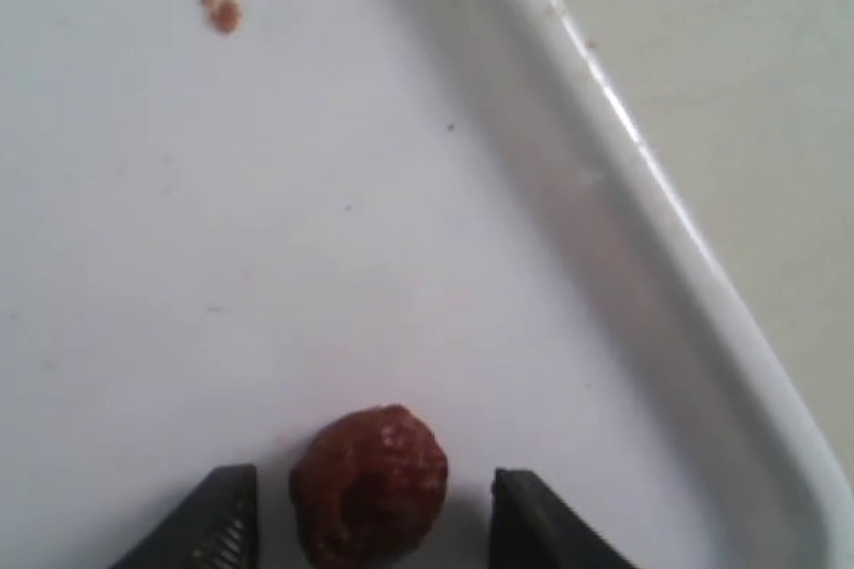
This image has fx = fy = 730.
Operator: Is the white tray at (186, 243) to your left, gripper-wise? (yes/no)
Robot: yes
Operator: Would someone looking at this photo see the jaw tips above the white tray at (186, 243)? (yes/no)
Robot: No.
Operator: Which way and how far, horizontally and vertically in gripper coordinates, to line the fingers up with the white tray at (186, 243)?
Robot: Move 32 mm left and 42 mm up.
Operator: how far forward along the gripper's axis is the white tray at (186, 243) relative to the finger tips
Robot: About 17 mm along the axis.
